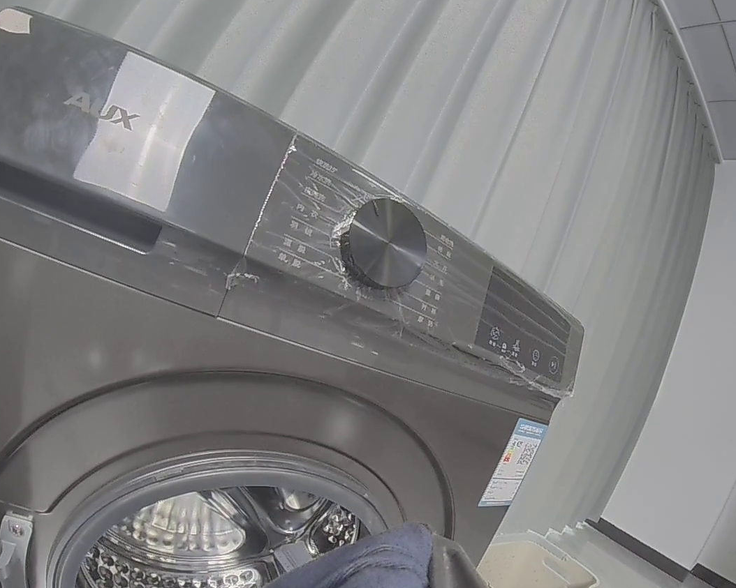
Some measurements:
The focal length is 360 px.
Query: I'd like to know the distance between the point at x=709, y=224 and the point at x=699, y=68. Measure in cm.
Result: 110 cm.
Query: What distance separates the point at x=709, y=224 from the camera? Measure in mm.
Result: 1945 mm.
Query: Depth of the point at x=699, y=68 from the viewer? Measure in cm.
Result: 155 cm.
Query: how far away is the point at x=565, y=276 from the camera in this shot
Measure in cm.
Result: 120 cm.
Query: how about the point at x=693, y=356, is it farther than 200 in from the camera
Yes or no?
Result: No.
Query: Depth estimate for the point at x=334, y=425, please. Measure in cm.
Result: 26 cm.
